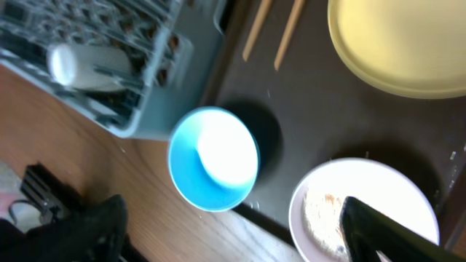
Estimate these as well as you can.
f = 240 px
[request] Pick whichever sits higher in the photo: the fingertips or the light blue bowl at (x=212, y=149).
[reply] the light blue bowl at (x=212, y=149)
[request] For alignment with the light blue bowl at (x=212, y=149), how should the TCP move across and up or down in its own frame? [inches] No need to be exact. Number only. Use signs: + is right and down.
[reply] [-1, 4]
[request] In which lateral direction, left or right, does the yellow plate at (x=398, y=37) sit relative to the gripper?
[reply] right
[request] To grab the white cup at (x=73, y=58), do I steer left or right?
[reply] left
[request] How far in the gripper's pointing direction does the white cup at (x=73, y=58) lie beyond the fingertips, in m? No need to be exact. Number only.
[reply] 0.24
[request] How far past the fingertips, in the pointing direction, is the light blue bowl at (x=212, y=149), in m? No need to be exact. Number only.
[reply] 0.22
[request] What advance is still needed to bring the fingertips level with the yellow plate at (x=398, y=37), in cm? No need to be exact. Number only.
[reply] 19
